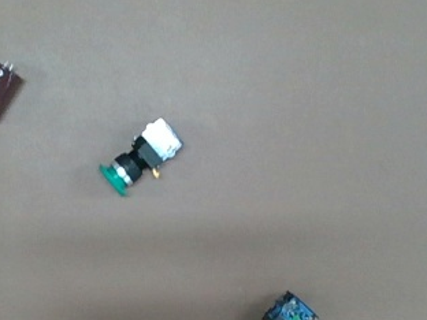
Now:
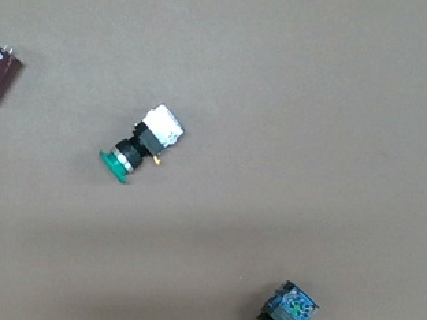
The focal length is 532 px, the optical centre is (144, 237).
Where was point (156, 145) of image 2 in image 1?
[155, 158]
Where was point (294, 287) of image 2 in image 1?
[294, 298]
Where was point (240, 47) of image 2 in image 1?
[236, 61]
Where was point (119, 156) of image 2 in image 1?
[119, 169]
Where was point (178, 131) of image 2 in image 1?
[177, 145]
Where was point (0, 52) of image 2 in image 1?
[1, 69]
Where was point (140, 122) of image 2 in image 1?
[139, 136]
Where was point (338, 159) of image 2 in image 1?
[335, 170]
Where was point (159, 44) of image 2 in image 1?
[157, 59]
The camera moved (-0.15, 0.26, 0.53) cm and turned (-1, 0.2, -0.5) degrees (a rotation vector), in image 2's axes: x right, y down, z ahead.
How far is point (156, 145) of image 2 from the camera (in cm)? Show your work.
Same point in image 1: (155, 158)
Lens distortion: small
Corrected for the turn = (155, 158) rotated by (1, -0.2, 0.5) degrees = (154, 149)
Parallax in y = 149 - 145 = 4 px, too small to triangulate
Depth ≈ 48.9 cm
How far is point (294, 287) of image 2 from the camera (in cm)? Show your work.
Same point in image 1: (294, 298)
Lens distortion: small
Corrected for the turn = (294, 298) rotated by (1, -0.2, 0.5) degrees = (291, 290)
Parallax in x = 291 - 294 = -3 px, too small to triangulate
Depth ≈ 52.4 cm
